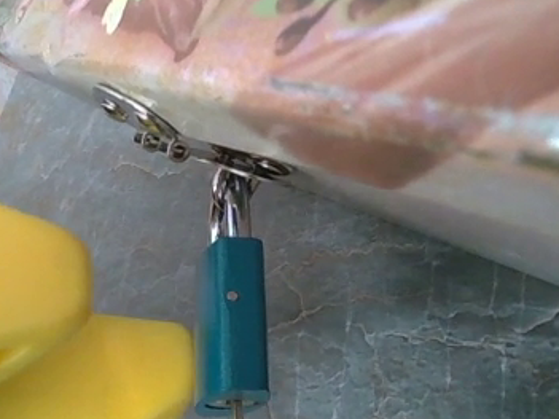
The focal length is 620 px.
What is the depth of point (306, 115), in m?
0.07
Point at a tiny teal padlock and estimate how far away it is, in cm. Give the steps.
Pixel: (231, 344)
Edges: (233, 174), (233, 403)
Size in pixels = 403 - 174 = 229 px
Actual size ≈ 3.8 cm
Distance from the camera = focal length * actual size / size in pixels = 620 * 3.8 / 229 = 10.3 cm
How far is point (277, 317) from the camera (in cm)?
17.4
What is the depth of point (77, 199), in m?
0.33
